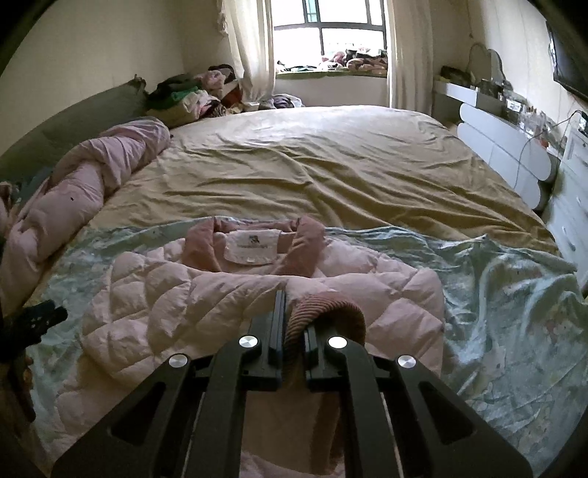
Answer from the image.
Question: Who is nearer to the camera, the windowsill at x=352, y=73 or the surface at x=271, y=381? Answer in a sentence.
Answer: The surface at x=271, y=381 sits closer.

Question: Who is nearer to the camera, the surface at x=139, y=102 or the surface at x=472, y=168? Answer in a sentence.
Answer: The surface at x=472, y=168 sits closer.

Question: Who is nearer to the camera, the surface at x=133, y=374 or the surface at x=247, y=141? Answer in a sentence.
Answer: The surface at x=133, y=374 sits closer.

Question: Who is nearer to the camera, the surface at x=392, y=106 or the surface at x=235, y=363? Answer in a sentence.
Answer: The surface at x=235, y=363 sits closer.

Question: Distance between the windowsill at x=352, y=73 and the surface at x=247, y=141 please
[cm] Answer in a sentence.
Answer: That's roughly 193.3 centimeters.

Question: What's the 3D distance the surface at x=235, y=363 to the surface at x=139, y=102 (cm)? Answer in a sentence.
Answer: I get 215.4 centimeters.

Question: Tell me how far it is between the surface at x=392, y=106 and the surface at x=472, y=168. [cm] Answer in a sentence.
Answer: It's about 185.2 centimeters.

